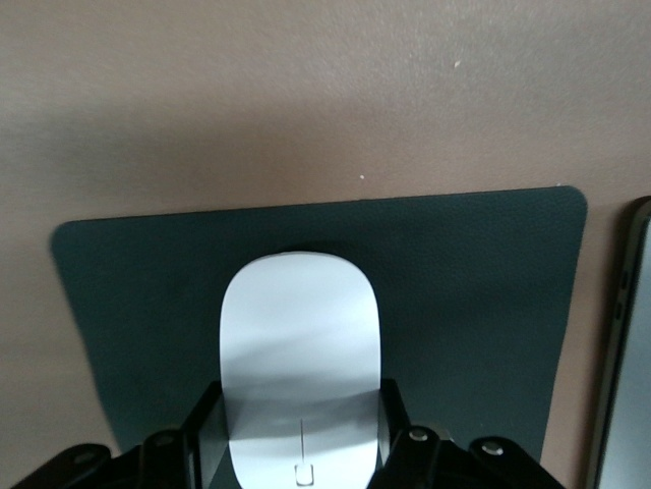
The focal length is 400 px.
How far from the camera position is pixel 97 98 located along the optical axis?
132 mm

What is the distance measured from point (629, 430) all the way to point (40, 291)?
27.2 cm

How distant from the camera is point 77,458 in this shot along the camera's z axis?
0.102 m

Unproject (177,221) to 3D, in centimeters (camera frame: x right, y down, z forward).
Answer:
(-5.7, -1.0, 14.8)

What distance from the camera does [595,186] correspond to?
15.4 centimetres

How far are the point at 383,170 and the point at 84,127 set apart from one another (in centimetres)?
10.6

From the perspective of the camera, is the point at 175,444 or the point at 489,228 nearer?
the point at 175,444

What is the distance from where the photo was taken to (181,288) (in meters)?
0.157

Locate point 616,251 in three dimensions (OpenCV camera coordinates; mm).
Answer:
(120, 1, 163)

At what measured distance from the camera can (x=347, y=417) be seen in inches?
5.79

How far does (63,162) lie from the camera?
138 millimetres

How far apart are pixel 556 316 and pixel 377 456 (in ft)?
0.323

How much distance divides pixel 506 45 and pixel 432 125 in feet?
0.116

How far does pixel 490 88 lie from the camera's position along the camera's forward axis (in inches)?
5.46

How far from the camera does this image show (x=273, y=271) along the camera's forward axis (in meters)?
0.136

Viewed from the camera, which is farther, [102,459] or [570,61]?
[570,61]

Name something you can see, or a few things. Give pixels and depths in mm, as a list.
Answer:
- mouse [300, 357]: 140 mm

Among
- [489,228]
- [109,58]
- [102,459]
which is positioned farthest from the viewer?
[489,228]
